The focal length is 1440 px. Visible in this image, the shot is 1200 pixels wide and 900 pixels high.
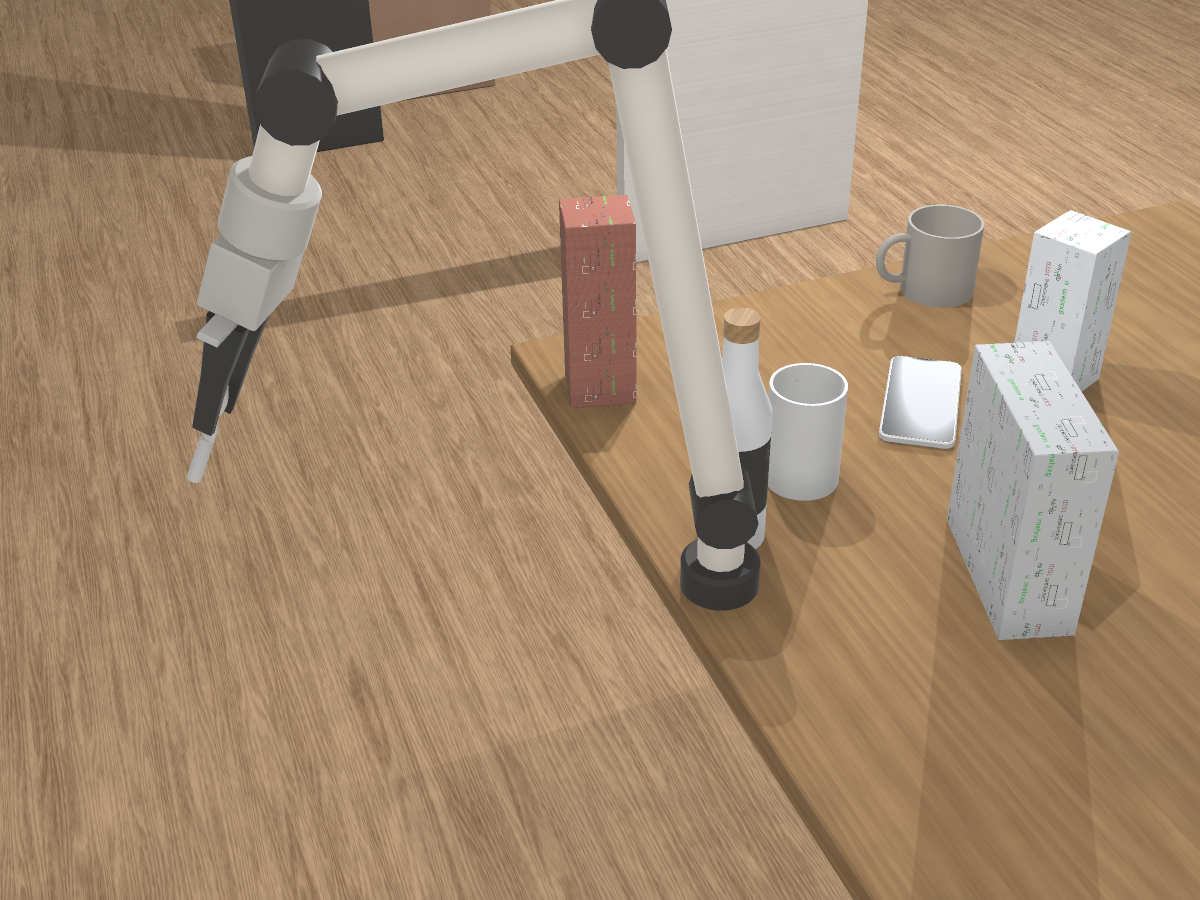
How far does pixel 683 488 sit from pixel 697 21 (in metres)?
1.695

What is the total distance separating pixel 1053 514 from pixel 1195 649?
0.191 metres

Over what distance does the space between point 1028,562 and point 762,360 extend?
18.89 inches

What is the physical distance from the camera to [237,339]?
104.6cm

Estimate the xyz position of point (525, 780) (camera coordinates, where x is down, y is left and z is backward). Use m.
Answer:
(0.443, 0.100, -1.925)

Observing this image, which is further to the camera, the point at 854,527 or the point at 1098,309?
the point at 1098,309

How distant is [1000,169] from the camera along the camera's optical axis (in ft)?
11.273

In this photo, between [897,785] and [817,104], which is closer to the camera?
[897,785]

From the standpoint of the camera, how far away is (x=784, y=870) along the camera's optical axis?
1.799 meters

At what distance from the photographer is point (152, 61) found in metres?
4.103

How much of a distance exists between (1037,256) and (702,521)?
499 millimetres

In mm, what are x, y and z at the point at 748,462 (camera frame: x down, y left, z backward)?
(11, -128, -1238)

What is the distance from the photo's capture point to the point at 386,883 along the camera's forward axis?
179.3cm

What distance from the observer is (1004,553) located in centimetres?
117.3

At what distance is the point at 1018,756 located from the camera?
1099 millimetres

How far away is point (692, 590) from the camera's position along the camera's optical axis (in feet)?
4.044

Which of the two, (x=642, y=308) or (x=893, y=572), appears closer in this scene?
(x=893, y=572)

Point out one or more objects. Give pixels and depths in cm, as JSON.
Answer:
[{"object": "box", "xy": [599, 299], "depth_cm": 141.9}, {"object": "mug", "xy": [806, 430], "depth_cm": 131.3}]
